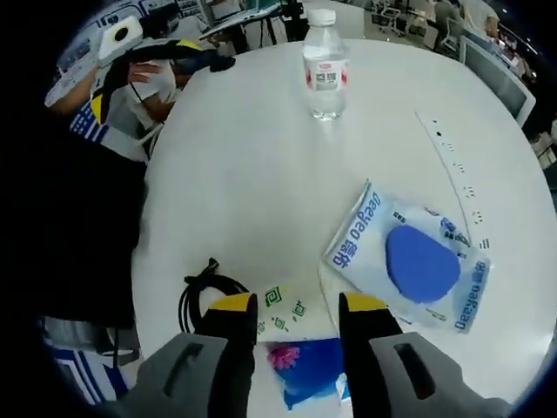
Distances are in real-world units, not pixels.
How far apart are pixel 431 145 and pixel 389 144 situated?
8.4cm

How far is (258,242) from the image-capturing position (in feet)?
0.74

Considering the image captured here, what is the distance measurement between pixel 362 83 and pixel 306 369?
48.7 centimetres

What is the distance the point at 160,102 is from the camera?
2.087ft

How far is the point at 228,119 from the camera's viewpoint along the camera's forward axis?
0.31 m

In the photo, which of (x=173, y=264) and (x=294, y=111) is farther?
(x=294, y=111)

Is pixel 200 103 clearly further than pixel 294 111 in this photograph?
Yes

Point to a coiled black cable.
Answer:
[204, 296]

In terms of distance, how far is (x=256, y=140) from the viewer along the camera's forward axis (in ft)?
0.92

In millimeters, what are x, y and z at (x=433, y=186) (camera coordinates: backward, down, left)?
(-208, -37, -201)

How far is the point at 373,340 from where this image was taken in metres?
0.06

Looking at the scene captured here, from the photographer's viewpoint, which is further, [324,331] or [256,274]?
[256,274]

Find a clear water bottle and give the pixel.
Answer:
(325,70)

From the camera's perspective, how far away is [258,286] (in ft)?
0.68

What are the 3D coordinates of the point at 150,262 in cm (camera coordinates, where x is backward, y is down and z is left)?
(-24.2, 8.7, 25.1)

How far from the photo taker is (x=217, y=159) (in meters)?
0.28

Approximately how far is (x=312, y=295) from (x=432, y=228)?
171 mm

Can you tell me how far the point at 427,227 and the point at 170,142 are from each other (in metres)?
0.51

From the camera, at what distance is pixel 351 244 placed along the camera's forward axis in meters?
0.19
